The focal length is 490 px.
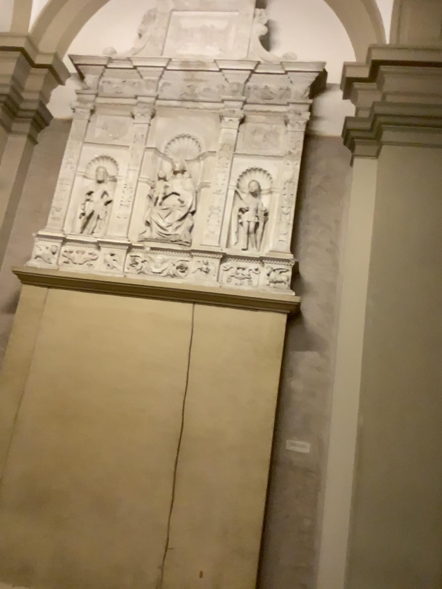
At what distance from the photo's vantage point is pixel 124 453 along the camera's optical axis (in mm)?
3506

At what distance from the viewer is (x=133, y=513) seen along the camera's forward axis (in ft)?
11.1

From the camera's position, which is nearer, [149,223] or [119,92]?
[149,223]

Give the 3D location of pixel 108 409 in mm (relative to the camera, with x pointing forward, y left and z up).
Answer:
(3609, 843, -865)

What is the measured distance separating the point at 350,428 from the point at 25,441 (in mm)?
2372

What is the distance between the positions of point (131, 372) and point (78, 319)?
61 cm

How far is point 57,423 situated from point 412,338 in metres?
2.62

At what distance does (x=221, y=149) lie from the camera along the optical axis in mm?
4180

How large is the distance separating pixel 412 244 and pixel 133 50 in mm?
3010

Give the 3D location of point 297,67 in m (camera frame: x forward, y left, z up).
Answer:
(4.16, -0.64, 1.93)

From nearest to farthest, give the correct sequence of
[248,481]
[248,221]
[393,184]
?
[248,481], [393,184], [248,221]

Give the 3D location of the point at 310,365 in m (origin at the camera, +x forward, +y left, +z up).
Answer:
(3.74, -0.68, -0.56)

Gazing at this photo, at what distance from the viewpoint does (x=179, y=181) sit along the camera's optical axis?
4.16 meters

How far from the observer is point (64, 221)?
413 centimetres

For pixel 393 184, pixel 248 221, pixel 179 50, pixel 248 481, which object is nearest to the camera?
pixel 248 481

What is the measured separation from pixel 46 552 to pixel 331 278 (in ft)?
9.51

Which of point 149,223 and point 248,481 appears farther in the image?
point 149,223

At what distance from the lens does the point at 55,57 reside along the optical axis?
448 cm

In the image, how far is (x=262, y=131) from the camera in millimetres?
4188

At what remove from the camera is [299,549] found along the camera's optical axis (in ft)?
11.2

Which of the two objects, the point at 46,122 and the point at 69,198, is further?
the point at 46,122

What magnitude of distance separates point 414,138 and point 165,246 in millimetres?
2097

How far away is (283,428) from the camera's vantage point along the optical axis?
3.67 meters
